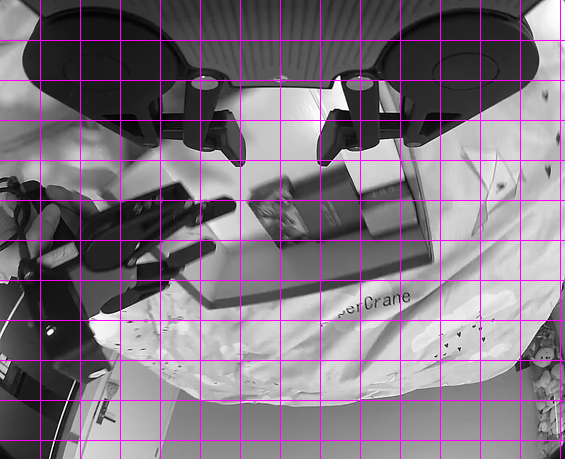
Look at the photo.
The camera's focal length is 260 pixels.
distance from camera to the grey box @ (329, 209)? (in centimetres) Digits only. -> 30.6
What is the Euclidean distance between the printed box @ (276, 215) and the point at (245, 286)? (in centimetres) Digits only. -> 10.3
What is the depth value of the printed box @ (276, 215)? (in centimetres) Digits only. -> 33.5
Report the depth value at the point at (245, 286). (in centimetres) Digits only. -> 34.0
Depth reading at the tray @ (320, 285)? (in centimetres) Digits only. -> 28.1
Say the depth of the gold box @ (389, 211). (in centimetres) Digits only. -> 26.4
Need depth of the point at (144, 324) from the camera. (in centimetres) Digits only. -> 53.5
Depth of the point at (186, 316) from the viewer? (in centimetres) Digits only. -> 61.1
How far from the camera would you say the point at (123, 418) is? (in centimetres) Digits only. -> 141.6
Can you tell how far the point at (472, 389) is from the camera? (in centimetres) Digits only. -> 115.2
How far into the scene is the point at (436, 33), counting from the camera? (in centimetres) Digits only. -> 3.7
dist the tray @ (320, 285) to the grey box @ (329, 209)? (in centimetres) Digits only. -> 8.9
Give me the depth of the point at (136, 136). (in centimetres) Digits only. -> 8.4
